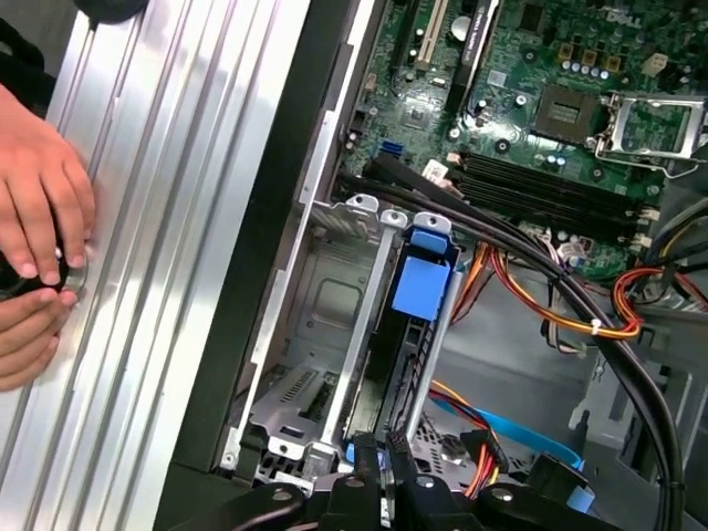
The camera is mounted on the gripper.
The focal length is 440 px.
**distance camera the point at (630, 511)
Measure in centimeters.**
Looks like 26.4 cm.

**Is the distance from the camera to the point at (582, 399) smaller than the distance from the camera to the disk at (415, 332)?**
Nope

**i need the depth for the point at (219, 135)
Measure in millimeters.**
About 377 mm from the camera.

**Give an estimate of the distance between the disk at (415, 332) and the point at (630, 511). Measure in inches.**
Straight line: 7.5 in.

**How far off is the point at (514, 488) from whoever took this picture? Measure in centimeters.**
The depth is 10.9 cm.

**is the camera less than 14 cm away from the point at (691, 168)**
Nope

